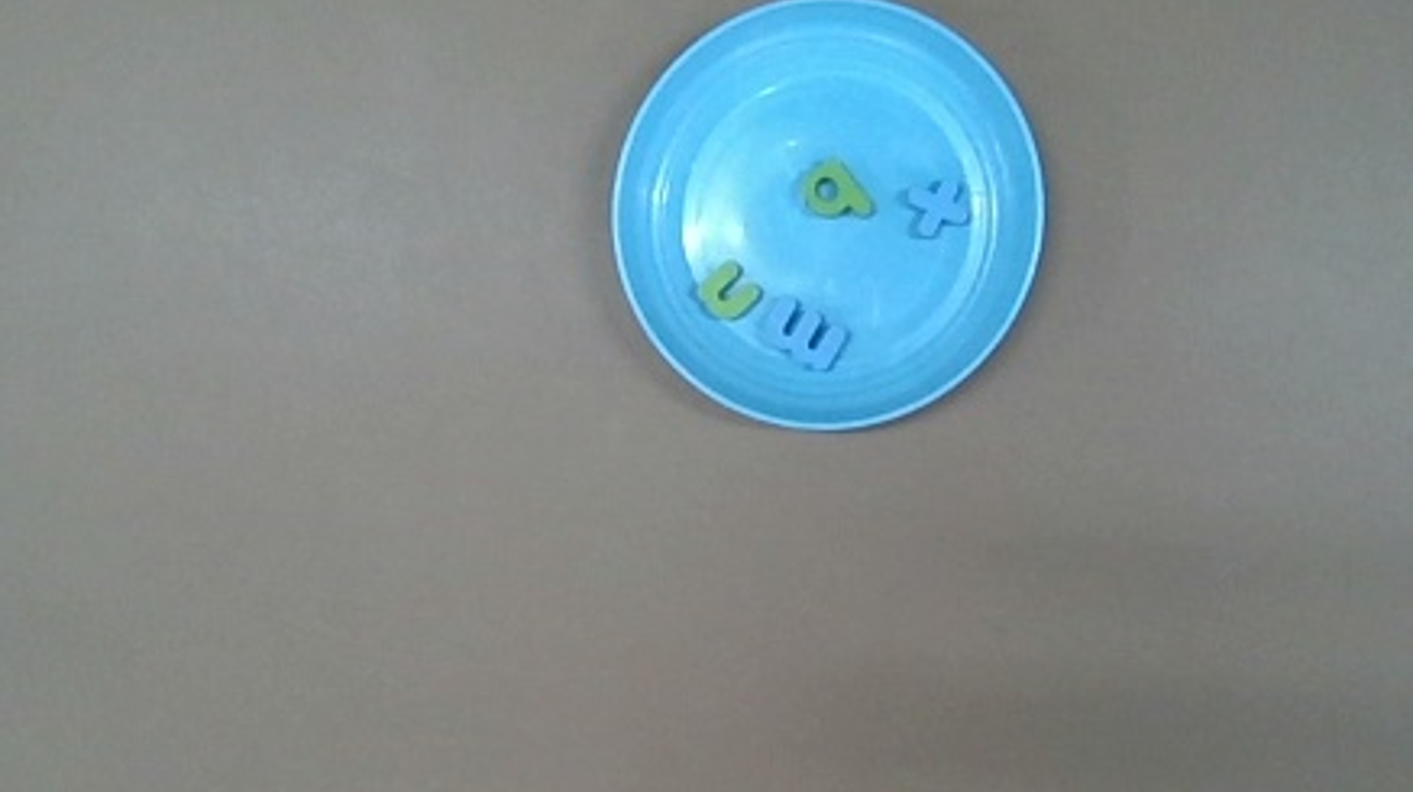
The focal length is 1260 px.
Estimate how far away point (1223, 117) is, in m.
0.590
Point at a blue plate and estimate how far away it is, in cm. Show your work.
Pixel: (722, 130)
Edges: (674, 366), (982, 58)
Apparent size = √((982 - 674)² + (366 - 58)²) = 436 px
Real size ≈ 20.1 cm
Depth = focal length · real size / apparent size = 1260 · 20.1 / 436 = 58.1 cm
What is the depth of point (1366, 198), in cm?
59.0
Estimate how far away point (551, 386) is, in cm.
62.6
